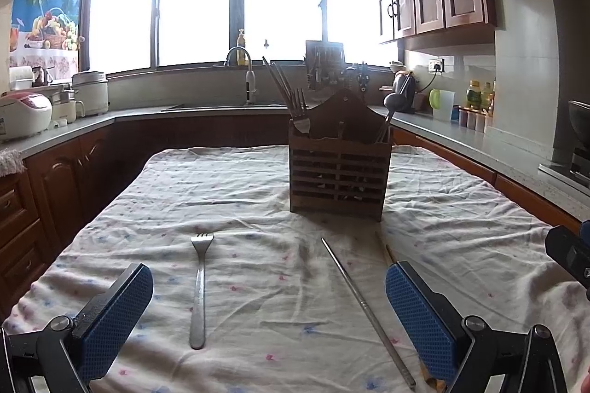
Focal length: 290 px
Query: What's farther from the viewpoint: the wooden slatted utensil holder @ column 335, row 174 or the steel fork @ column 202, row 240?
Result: The wooden slatted utensil holder.
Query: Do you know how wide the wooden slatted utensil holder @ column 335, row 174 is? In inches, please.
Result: 5.7 inches.
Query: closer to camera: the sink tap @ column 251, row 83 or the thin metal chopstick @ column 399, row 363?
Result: The thin metal chopstick.
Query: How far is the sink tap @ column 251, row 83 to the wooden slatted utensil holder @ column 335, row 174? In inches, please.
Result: 59.3 inches.
